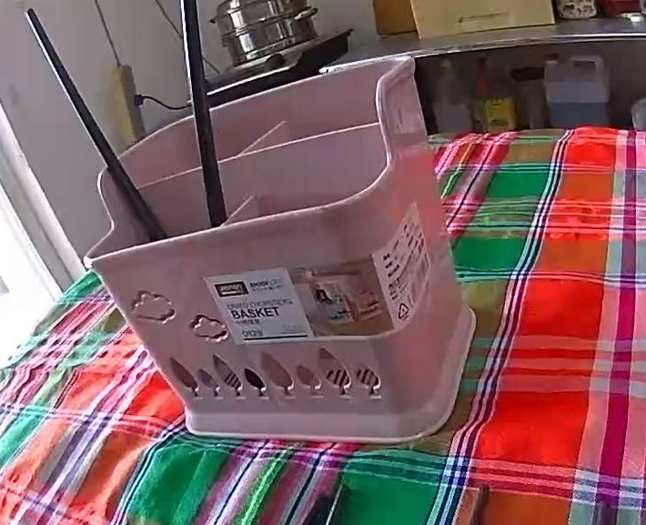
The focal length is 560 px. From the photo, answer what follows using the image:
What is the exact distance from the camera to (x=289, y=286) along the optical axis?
20.7 cm

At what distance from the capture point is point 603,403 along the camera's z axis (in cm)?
20.1

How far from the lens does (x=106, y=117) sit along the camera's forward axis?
1457 mm

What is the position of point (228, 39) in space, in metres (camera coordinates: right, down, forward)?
(-0.264, -0.597, 1.392)

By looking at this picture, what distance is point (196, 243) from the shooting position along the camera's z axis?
0.686ft

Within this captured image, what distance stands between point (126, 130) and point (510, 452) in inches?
59.46

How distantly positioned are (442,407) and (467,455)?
0.098ft

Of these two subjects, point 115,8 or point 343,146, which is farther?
point 115,8

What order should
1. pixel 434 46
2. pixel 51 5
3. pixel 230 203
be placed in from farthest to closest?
pixel 51 5 > pixel 434 46 > pixel 230 203

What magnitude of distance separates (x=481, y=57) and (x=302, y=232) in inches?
52.55

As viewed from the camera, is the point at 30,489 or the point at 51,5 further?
the point at 51,5

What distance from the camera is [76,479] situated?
0.285 m

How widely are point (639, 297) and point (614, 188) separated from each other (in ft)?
0.467

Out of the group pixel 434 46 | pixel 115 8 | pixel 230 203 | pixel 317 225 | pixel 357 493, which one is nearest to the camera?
pixel 317 225

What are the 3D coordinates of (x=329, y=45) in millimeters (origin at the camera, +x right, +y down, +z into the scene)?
(-4, -573, 1392)

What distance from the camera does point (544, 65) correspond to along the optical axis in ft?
4.265

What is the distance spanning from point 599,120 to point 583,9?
0.296 metres

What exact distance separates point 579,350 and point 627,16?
1.153 meters

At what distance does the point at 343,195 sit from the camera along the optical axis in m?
0.229

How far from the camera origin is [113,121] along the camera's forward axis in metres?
1.472

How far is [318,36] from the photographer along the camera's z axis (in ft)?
4.686

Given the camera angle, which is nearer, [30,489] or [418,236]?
[418,236]

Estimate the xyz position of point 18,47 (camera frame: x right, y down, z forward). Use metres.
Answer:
(-0.792, -0.599, 1.221)
